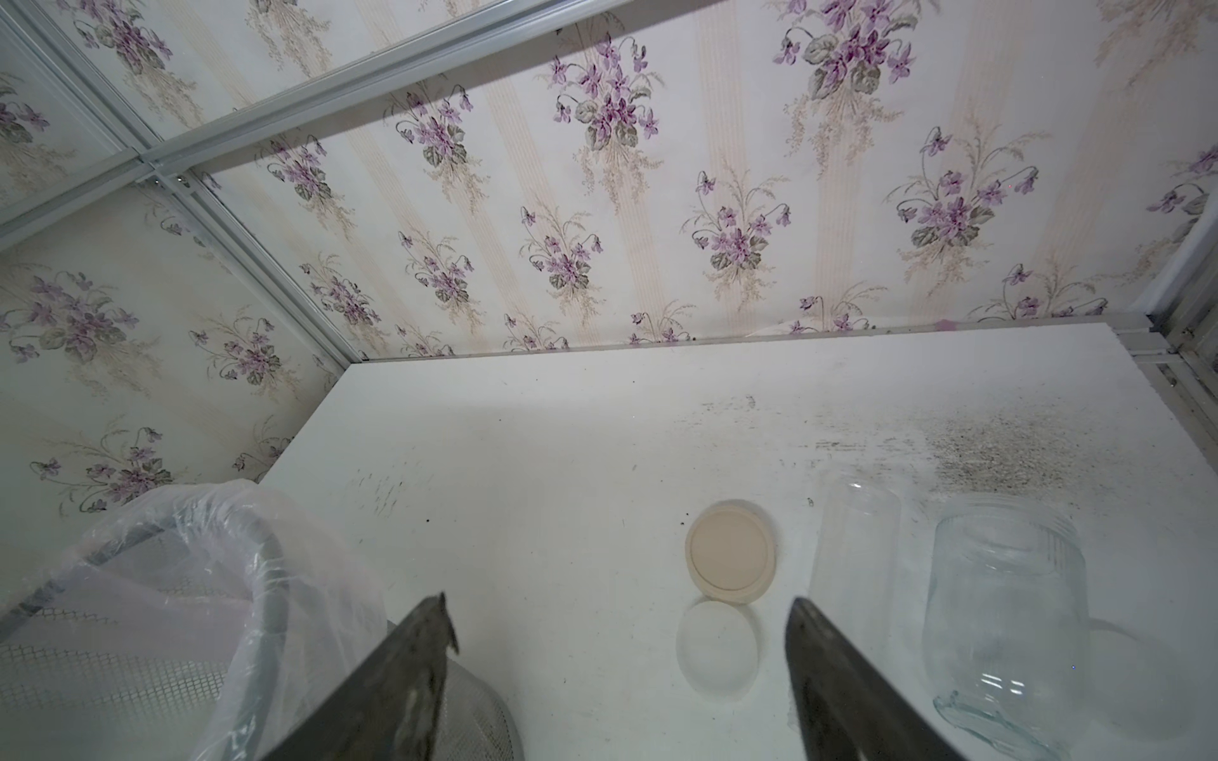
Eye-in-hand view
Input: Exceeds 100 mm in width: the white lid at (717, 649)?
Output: No
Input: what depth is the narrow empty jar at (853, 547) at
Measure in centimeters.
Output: About 37.6 cm
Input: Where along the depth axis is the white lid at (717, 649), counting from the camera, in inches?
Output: About 14.0 in
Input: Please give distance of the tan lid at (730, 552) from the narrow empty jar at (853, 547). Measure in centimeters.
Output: About 10.5 cm
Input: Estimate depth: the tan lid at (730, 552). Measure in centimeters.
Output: About 39.6 cm
